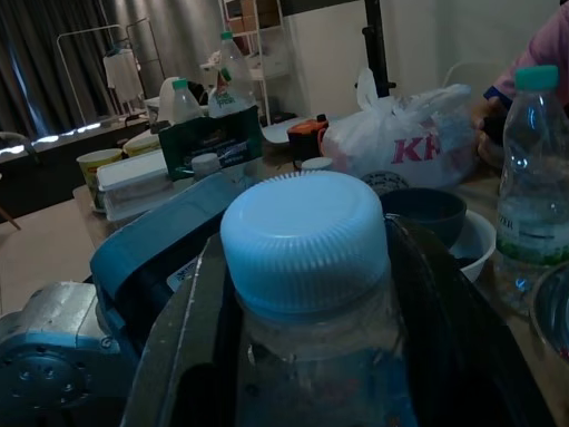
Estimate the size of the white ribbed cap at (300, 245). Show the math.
Real span: about 2.6 cm
Edge pixels: (229, 267), (382, 220)
Span in pixels = sqrt((382 - 229)^2 + (267 - 220)^2) = 160 px
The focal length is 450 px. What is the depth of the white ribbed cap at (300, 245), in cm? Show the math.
Depth = focal length * real span / span in pixels = 450 * 2.6 / 160 = 7.3 cm
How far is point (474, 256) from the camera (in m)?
0.451
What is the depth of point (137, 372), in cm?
6.3
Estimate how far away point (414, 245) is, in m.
0.078
